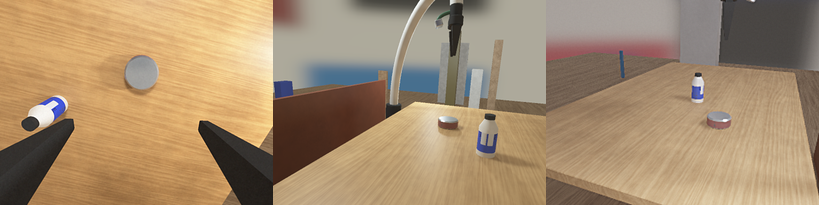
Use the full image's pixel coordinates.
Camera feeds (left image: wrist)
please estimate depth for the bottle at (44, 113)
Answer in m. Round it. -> ~0.34 meters
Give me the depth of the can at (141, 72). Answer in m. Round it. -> ~0.36 meters
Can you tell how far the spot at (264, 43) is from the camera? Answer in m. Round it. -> ~0.37 meters
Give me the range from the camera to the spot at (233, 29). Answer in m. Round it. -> ~0.36 meters
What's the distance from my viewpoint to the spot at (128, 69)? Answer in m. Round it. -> ~0.36 meters
